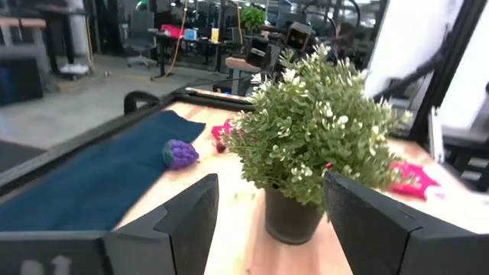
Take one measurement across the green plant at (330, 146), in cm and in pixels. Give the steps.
True size ≈ 15.1 cm
Opposite edges: (254, 90), (386, 187)
Apparent size = √((386 - 254)² + (187 - 90)²) = 164 px
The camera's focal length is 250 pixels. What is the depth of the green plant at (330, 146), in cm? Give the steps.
Distance from the camera = focal length × true size / apparent size = 250 × 15.1 / 164 = 23.0 cm
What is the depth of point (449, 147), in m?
0.710
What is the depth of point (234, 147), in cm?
23.6
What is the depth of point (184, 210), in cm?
7.0
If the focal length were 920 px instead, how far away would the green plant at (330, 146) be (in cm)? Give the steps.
Distance from the camera = focal length × true size / apparent size = 920 × 15.1 / 164 = 84.7 cm
